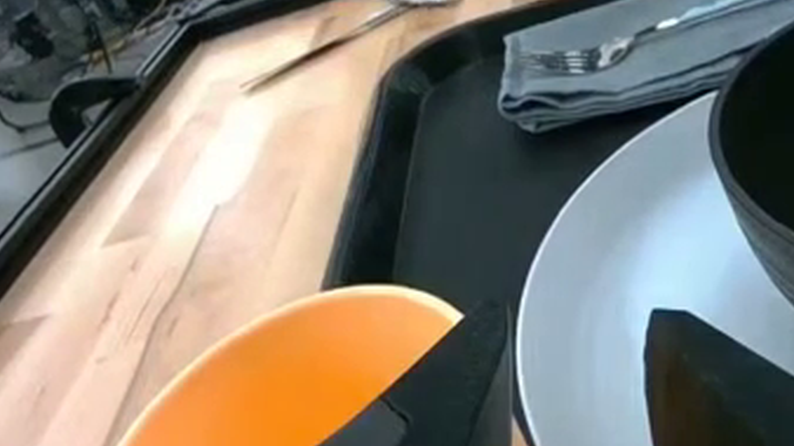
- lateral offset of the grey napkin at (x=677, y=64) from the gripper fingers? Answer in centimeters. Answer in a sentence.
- Taken left-right from the claw, the grey napkin at (x=677, y=64) is located 7.4 centimeters right.
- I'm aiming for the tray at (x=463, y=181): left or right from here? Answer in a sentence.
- For alignment with the tray at (x=463, y=181), the direction of travel is left.
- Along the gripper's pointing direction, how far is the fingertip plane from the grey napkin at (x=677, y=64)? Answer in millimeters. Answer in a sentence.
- The approach-axis offset between the TCP and the grey napkin at (x=677, y=64) is 290 millimeters.
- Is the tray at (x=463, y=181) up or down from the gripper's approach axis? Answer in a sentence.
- For pointing at the tray at (x=463, y=181), the required vertical shift in the gripper's own frame is down.
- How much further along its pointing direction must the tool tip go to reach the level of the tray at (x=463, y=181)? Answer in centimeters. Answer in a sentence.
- Along the gripper's pointing direction, the tray at (x=463, y=181) lies ahead of the fingertips by 26.4 centimeters.
